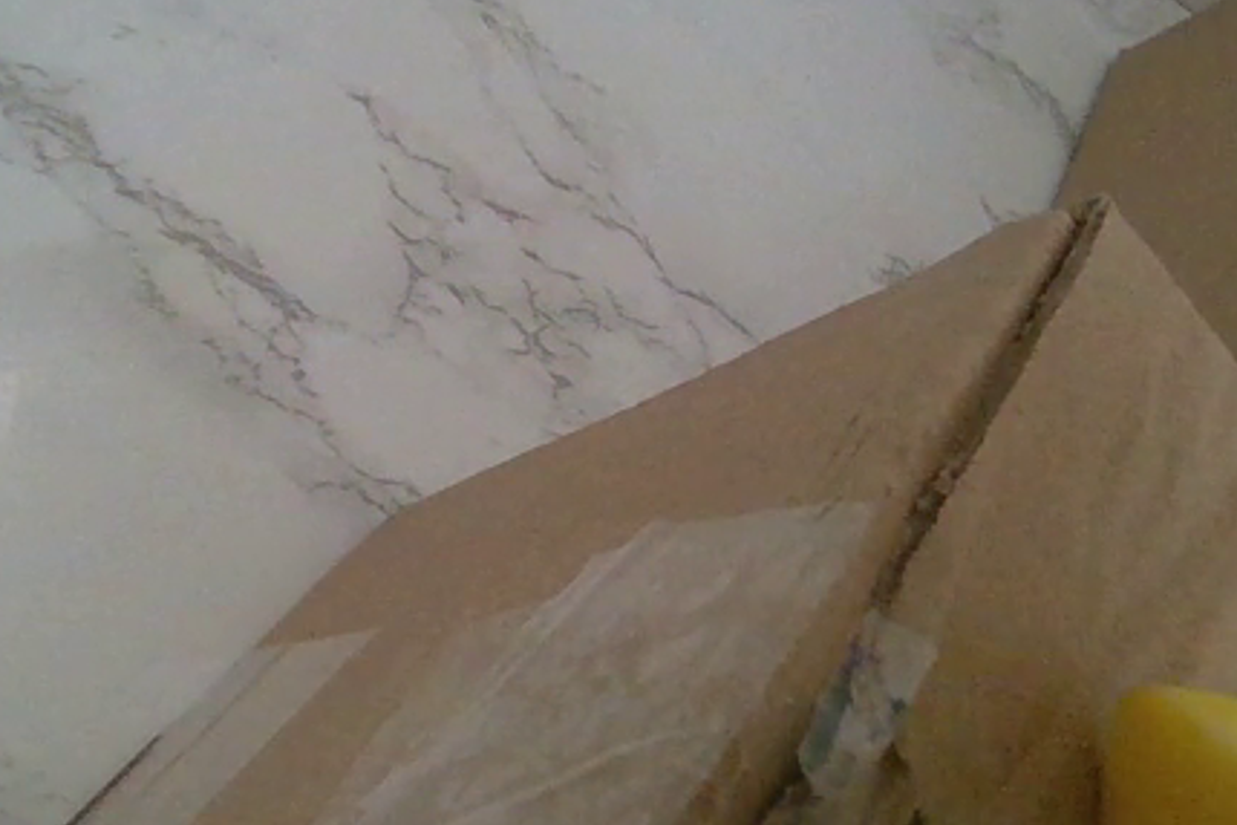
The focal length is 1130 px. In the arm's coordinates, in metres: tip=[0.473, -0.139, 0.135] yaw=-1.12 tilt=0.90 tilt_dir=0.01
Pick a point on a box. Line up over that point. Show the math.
Box: pixel (820, 612)
Where the gripper would land: (517, 745)
Error right in the image ≈ 0.008 m
Error up in the image ≈ 0.009 m
Image right, in the arm's axes = (cos(yaw), sin(yaw)) = (cos(-1.12), sin(-1.12)) = (0.436, -0.900)
Image up, in the arm's axes = (-sin(yaw), cos(yaw)) = (0.900, 0.436)
Move = error right * image right + error up * image up = 0.008 * (0.436, -0.900) + 0.009 * (0.900, 0.436) = (0.012, -0.003) m
Target = tip + move = (0.473, -0.139) + (0.012, -0.003) = (0.485, -0.142) m
Distance to move = sqrt(0.012^2 + (-0.003)^2) = 0.012 m
Lined up already (within 0.02 m)? 0.012 < 0.02, so yes
